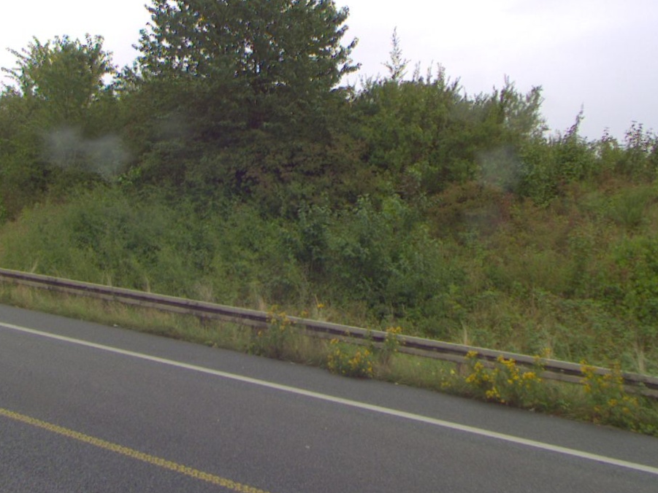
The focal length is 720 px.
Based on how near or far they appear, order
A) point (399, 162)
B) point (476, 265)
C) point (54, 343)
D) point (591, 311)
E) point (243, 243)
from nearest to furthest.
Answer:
point (54, 343) → point (591, 311) → point (476, 265) → point (243, 243) → point (399, 162)

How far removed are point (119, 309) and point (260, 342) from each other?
383 cm

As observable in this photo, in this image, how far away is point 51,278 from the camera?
16.1 meters

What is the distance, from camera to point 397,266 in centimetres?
1756

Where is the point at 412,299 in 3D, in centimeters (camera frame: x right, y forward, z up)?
(183, 1684, -116)

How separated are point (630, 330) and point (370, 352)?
265 inches

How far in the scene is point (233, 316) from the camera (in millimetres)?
14266

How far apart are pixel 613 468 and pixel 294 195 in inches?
576

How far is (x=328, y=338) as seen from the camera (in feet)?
44.0

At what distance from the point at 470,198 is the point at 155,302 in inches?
354

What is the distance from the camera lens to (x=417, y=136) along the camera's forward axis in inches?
917

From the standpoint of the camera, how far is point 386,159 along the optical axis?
22.2 m

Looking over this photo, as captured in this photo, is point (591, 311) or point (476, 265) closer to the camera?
point (591, 311)

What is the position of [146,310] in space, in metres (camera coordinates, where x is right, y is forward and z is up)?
(-3.97, 15.24, -1.33)

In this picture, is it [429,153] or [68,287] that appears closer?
[68,287]

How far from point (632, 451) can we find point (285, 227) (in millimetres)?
13069

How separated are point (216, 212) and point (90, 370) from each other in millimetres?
13013

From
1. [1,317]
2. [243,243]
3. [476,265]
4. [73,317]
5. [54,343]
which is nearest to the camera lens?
[54,343]

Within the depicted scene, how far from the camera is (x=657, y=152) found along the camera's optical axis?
71.6 ft

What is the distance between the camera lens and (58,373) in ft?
27.2

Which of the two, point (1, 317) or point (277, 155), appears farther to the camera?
point (277, 155)

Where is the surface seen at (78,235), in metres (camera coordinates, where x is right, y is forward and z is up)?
(-7.48, 20.71, 0.34)

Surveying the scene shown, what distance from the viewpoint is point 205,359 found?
37.5 ft
